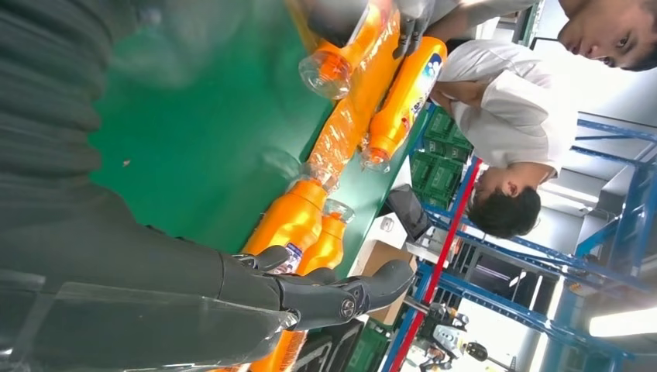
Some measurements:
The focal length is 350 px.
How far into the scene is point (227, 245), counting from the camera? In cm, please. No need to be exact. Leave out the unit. 45
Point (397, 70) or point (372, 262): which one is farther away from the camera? point (372, 262)
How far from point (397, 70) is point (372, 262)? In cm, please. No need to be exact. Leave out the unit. 62
